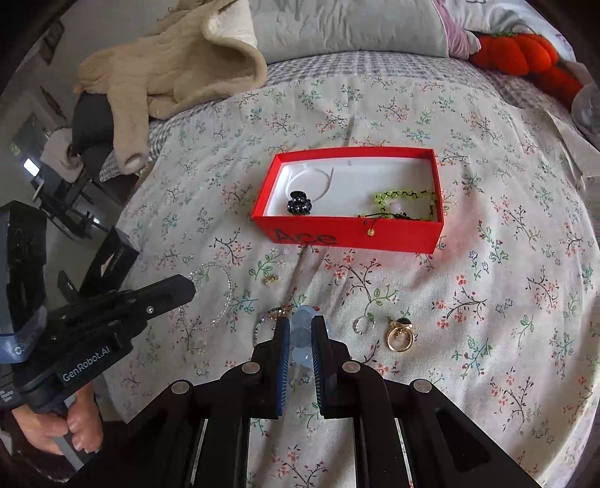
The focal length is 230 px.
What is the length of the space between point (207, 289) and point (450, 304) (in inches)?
10.57

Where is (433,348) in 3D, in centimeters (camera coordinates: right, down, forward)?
(11.4, 7.3, 16.7)

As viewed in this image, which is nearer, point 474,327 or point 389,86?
point 474,327

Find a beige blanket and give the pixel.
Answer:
(168, 67)

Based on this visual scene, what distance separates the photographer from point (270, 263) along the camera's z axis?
259 millimetres

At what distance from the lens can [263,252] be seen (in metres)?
0.268

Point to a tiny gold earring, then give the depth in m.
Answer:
(270, 280), 0.250 m

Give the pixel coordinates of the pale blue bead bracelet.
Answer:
[300,332]

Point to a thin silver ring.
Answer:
(363, 324)

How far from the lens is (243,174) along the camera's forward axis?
337mm

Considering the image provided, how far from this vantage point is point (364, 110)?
0.329m

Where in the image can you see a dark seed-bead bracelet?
(268,319)

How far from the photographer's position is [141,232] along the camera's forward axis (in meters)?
0.371

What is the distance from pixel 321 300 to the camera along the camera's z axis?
0.719 feet

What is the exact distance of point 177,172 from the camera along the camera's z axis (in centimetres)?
42.4

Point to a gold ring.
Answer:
(400, 336)

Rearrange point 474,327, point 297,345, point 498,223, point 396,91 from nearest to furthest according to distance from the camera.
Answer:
1. point 297,345
2. point 474,327
3. point 498,223
4. point 396,91

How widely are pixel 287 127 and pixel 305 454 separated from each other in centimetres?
48.7

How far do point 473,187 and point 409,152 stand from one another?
0.099m

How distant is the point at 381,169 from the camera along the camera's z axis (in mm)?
215

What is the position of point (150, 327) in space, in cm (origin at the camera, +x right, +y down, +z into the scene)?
(-21.2, 8.8, 26.6)

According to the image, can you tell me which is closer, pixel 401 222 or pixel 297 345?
pixel 297 345

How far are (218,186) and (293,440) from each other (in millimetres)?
360
